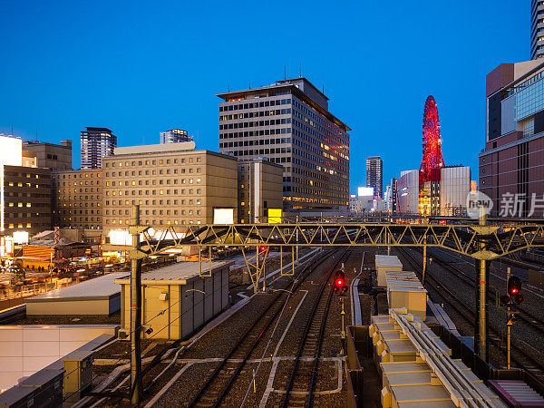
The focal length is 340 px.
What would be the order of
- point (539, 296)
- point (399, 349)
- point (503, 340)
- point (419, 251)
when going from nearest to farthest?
point (399, 349) < point (503, 340) < point (539, 296) < point (419, 251)

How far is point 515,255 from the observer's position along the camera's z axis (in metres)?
44.9

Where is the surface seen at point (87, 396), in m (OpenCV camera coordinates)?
(-7.14, 7.53, 14.23)

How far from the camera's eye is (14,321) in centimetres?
2231

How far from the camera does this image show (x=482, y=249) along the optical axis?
12811 mm

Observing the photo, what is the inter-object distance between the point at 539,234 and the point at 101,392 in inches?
759

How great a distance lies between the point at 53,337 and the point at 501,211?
7215cm

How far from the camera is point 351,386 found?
10741mm

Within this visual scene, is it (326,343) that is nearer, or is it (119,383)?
(119,383)

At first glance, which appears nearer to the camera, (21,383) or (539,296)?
(21,383)

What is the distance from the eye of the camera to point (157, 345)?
62.9 feet

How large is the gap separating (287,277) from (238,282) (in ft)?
18.4

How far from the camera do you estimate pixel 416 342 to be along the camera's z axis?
1056cm

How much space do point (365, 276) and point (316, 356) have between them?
2192cm

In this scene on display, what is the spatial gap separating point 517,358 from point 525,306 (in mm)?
10815

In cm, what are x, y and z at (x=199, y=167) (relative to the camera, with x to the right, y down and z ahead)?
(-1447, -749, 7225)

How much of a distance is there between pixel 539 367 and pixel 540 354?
1820 millimetres

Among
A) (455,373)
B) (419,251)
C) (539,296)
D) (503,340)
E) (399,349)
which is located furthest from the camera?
(419,251)

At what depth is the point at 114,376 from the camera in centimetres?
1584

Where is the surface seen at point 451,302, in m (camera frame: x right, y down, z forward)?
(14.24, 7.79, 26.00)

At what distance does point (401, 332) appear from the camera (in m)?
12.7

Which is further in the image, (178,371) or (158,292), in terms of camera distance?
(158,292)

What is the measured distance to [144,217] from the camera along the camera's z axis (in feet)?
254
